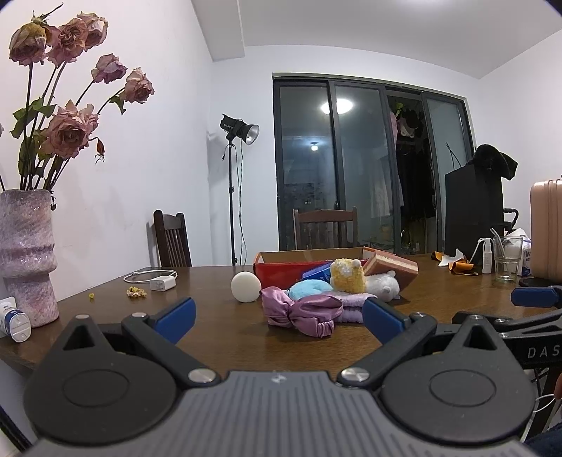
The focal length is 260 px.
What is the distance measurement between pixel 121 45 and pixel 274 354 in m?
1.055

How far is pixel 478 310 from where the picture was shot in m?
0.335

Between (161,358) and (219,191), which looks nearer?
(161,358)

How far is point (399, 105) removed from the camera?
9.051 feet

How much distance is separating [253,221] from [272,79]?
1386 millimetres

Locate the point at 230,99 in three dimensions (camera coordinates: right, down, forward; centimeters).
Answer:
(-46.5, -126.5, 218.8)

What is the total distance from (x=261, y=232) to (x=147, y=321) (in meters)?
2.150

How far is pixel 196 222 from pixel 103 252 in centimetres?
113.8

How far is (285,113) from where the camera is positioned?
7.680ft

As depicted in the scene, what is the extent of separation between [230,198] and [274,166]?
1.655 ft

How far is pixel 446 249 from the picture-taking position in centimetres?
85.9

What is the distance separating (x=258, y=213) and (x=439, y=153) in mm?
2035

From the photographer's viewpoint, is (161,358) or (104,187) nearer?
(161,358)

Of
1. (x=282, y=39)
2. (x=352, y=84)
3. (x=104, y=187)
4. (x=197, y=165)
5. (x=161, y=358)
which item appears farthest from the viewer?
(x=352, y=84)

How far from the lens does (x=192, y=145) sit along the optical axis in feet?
5.610

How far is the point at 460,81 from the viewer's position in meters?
2.237

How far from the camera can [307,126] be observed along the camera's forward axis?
7.743ft

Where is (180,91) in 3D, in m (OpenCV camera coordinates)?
(-0.614, -0.883, 1.365)

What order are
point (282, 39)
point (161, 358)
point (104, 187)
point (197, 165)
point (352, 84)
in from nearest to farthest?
point (161, 358) → point (104, 187) → point (197, 165) → point (282, 39) → point (352, 84)

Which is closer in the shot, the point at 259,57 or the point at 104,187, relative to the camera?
the point at 104,187

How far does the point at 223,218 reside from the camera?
222.8 cm

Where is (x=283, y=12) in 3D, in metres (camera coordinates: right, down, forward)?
(0.034, -1.951, 1.686)

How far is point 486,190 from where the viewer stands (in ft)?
2.055
